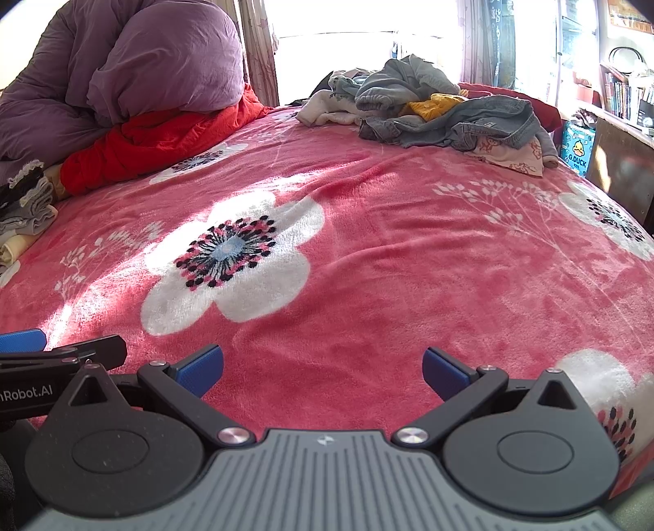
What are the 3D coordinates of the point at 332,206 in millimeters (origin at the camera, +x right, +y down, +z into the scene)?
(12, -88, 377)

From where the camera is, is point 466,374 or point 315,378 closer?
point 466,374

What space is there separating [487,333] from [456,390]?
5.79 inches

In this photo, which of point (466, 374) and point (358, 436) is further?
point (466, 374)

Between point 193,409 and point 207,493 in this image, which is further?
point 193,409

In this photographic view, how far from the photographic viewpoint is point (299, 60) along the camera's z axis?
278.4 cm

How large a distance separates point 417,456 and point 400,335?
184 millimetres

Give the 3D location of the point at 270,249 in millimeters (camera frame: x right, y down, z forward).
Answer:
(-56, -28, 323)

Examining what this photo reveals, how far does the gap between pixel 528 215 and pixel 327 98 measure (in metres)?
0.60

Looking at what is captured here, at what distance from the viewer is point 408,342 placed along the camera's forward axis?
223 millimetres

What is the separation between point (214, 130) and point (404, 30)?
319.5 cm

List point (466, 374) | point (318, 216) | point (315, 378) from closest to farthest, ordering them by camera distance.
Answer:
point (466, 374)
point (315, 378)
point (318, 216)

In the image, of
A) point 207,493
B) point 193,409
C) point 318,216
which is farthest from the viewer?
point 318,216

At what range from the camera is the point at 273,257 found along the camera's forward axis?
312 mm

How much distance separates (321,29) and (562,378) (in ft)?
12.25

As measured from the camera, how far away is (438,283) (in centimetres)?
26.5

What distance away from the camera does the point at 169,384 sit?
0.07 m

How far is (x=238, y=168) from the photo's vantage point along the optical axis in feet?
1.68

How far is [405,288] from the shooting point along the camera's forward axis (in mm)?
263

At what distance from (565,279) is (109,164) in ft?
2.86

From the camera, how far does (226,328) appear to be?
25.2 centimetres

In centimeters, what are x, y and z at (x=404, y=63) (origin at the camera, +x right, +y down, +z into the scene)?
(22.0, -56.9, 64.9)

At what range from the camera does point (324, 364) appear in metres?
0.22
